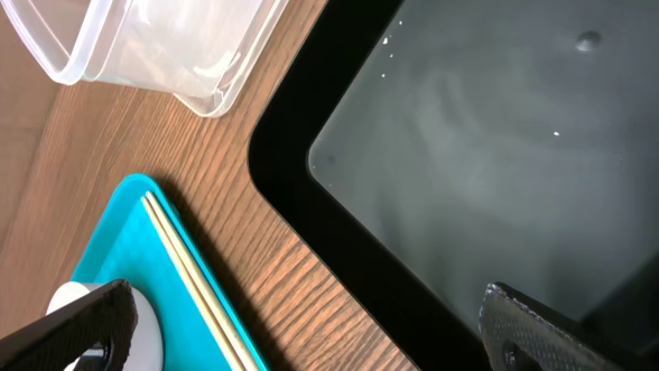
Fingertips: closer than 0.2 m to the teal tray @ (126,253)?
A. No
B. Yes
A
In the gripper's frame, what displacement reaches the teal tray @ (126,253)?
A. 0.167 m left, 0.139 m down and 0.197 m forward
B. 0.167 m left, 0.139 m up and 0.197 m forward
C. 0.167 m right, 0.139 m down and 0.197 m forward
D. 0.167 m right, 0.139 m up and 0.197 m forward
A
